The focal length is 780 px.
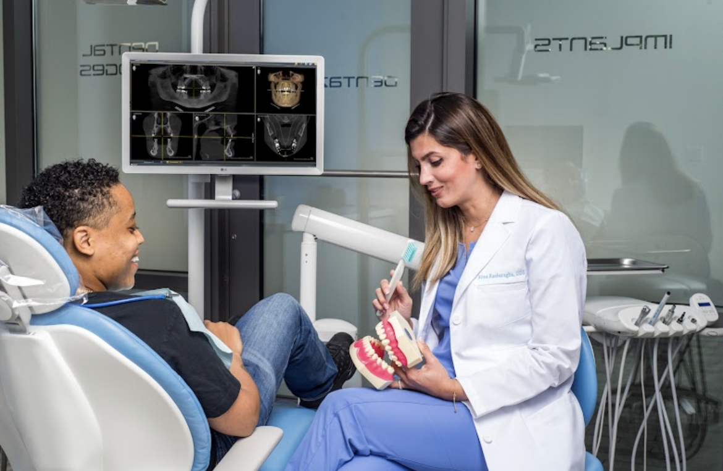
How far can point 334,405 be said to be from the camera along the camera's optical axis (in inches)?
56.3

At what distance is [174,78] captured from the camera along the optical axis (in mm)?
2430

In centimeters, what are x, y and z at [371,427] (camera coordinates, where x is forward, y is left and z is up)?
(140, -2, -34)

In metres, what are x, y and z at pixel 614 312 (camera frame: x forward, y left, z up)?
(2.15, -0.69, -0.21)

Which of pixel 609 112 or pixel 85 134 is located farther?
pixel 85 134

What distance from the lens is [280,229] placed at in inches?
111

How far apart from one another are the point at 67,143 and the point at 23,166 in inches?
7.5

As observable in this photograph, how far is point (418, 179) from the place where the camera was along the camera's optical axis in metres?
1.78

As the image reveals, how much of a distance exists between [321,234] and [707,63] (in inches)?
50.3

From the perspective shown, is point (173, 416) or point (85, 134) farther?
point (85, 134)

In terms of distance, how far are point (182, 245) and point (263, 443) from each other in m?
1.72

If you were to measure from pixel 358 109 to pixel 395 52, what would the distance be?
9.1 inches

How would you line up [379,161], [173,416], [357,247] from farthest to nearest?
[379,161] → [357,247] → [173,416]

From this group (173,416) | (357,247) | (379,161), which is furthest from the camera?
(379,161)

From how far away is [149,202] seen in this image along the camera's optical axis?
292 centimetres

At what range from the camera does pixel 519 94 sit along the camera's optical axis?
2537 mm

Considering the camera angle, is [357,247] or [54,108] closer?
[357,247]

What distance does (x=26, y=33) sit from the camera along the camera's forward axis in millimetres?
2947

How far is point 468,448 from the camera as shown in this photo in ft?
4.64

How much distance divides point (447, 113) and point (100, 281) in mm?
764

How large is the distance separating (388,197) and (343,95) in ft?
1.27

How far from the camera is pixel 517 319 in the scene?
150cm

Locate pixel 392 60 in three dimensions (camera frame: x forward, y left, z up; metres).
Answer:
(2.67, -0.10, 0.60)
